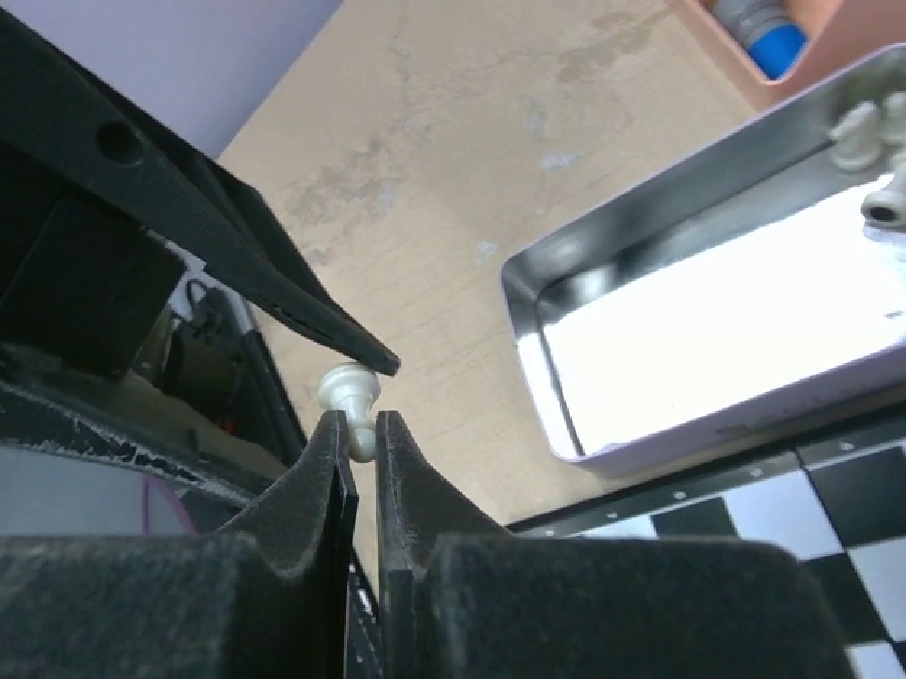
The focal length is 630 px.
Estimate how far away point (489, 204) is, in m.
0.41
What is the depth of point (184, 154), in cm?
16.5
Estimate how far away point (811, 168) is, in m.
0.29
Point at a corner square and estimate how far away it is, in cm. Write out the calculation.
Location: (871, 491)
Edges: (865, 456), (887, 537)
Apparent size = sqrt((887 - 865)^2 + (537 - 456)^2) = 84 px
Real size: about 3.0 cm
Distance from the camera = focal length * real size / apparent size = 630 * 3.0 / 84 = 22.5 cm
